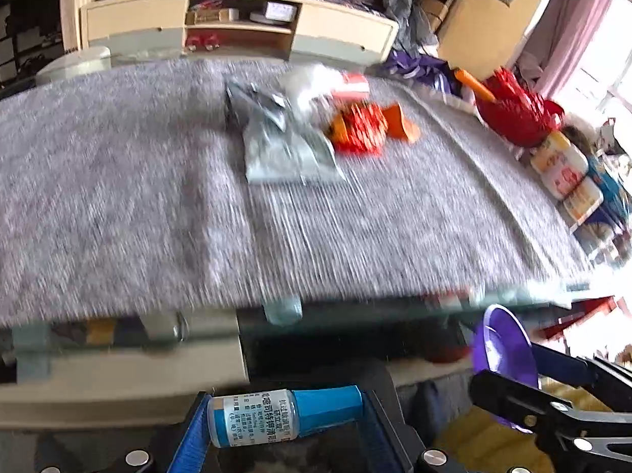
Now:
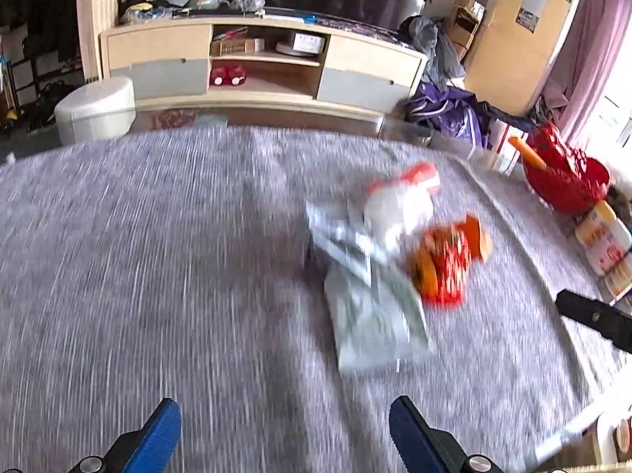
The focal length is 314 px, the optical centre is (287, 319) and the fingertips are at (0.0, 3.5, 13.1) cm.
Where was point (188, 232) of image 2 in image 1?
[140, 116]
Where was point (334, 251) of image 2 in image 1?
[246, 97]
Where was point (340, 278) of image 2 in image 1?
[256, 127]
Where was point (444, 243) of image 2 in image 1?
[353, 105]
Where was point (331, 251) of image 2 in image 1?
[243, 97]
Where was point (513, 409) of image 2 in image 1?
[442, 244]
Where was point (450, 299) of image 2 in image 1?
[365, 150]
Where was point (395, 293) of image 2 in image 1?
[306, 138]
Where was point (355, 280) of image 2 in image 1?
[269, 126]
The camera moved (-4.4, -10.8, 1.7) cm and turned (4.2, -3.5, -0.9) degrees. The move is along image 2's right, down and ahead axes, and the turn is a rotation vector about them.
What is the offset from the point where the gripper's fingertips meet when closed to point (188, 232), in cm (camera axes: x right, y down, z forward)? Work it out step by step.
In image 1: (140, 116)
Lens distortion: too large to triangulate
Depth ~ 22.5 cm
Right of the camera ~ -7.6 cm
Down from the camera ~ -6.7 cm
Offset = (right, down, depth) - fingertips = (-7.6, -6.7, 22.5) - (0.0, 3.5, 13.1) = (-7.6, -10.2, 9.4) cm
Between the fingers? no
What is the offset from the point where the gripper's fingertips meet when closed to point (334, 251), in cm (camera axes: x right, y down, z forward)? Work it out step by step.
In image 1: (246, 97)
Lens distortion: too large to triangulate
Depth ~ 18.2 cm
Right of the camera = (x - centre x) * depth / focal length = (334 - 287) * 18.2 / 314 = 2.7 cm
Down from the camera = (y - centre y) * depth / focal length = (251 - 319) * 18.2 / 314 = -3.9 cm
Offset = (right, down, depth) - fingertips = (2.7, -3.9, 18.2) - (0.0, 3.5, 13.1) = (2.7, -7.4, 5.1) cm
Between the fingers? no
